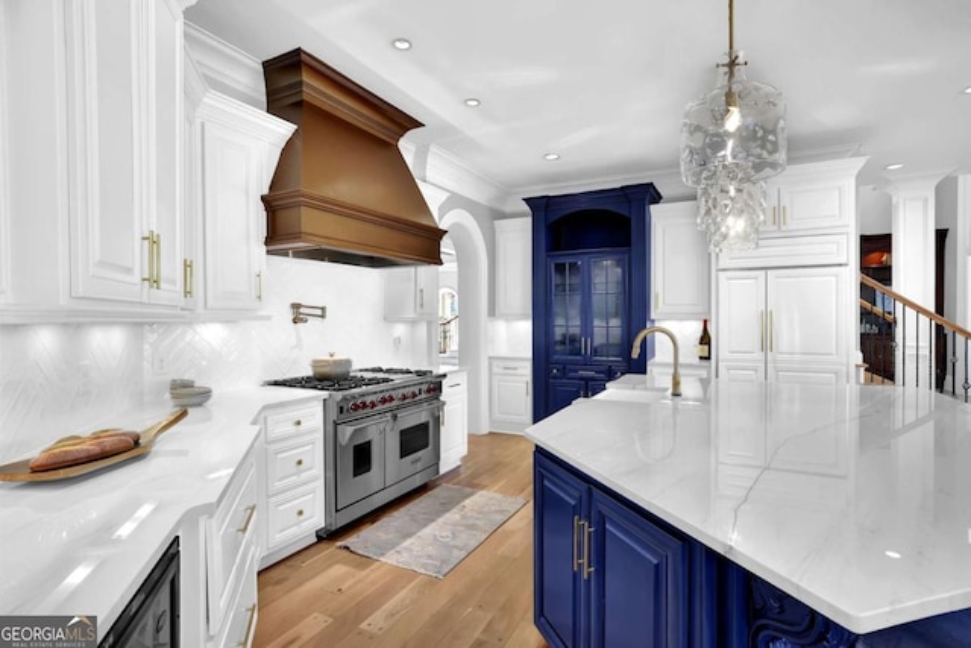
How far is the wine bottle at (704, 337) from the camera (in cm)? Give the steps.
Edge pixels: (705, 319), (704, 360)
True span ≈ 41.2 cm
Apparent span = √((705 − 704)² + (360 − 319)²) = 41 px
Focal length ≈ 510 px
Distance from the camera = focal length × true span / apparent span = 510 × 41.2 / 41 = 512.5 cm
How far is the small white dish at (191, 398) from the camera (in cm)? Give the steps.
Edge pixels: (170, 399), (212, 394)
True span ≈ 20.6 cm
Apparent span = √((212 − 170)² + (399 − 394)²) = 42 px
Distance from the camera = focal length × true span / apparent span = 510 × 20.6 / 42 = 250.1 cm
